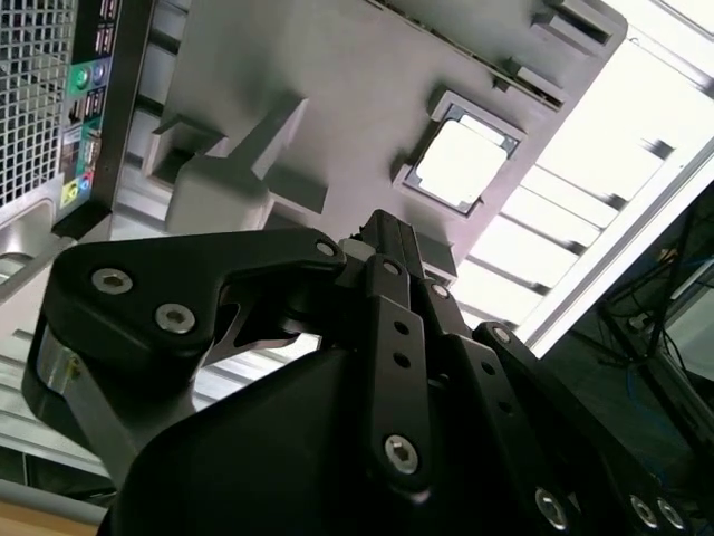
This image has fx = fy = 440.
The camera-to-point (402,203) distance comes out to 11.5 inches.
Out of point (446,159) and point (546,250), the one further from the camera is point (546,250).
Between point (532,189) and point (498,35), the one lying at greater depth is point (532,189).
